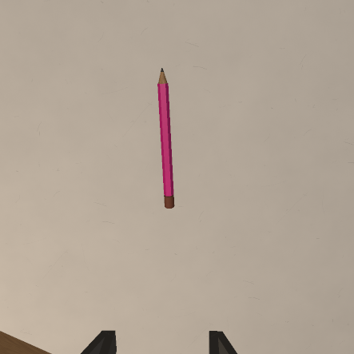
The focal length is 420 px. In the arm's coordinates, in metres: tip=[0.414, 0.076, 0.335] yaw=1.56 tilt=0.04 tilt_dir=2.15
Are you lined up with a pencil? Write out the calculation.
Pencil: pixel (165, 140)
Where the gripper would land: (175, 128)
Error right in the image ≈ -0.010 m
Error up in the image ≈ -0.009 m
Image right, in the arm's axes = (cos(yaw), sin(yaw)) = (cos(1.56), sin(1.56)) = (0.011, 1.000)
Image up, in the arm's axes = (-sin(yaw), cos(yaw)) = (-1.000, 0.011)
Move = error right × image right + error up × image up = -0.010 × (0.011, 1.000) + (-0.009) × (-1.000, 0.011) = (0.009, -0.010) m
New position = tip + move = (0.414, 0.076) + (0.009, -0.010) = (0.423, 0.066) m
Length of the move = √(0.009² + (-0.010)²) = 0.013 m
Lined up (within 0.02 m)? 0.013 < 0.02, so yes
